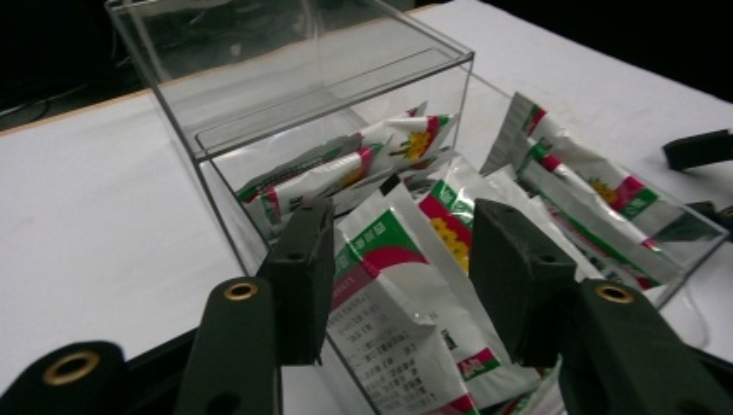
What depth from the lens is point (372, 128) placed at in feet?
0.640

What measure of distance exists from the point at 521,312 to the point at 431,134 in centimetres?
16.1

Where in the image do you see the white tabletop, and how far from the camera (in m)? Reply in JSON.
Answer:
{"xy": [85, 199], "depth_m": 0.280}

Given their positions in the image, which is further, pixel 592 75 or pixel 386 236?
pixel 592 75

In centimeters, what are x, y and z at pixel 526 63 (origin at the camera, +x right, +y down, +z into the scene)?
(18.1, -16.4, 42.4)

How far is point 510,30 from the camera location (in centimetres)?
47.9

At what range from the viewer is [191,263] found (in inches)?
9.60

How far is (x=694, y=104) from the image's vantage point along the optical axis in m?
0.368

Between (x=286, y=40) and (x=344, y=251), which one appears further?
(x=286, y=40)

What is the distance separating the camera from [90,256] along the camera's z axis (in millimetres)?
246

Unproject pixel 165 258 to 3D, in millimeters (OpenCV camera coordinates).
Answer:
(-133, 33, 246)

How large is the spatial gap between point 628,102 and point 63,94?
1883 mm

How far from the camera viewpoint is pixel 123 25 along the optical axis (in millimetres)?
232

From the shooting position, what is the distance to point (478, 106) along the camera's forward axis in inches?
8.27

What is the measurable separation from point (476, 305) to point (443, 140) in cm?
12.5

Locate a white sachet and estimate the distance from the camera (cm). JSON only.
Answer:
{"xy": [407, 303], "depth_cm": 11.5}

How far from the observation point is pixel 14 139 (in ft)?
1.067

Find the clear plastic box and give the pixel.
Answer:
[215,137]

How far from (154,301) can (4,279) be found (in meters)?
0.101
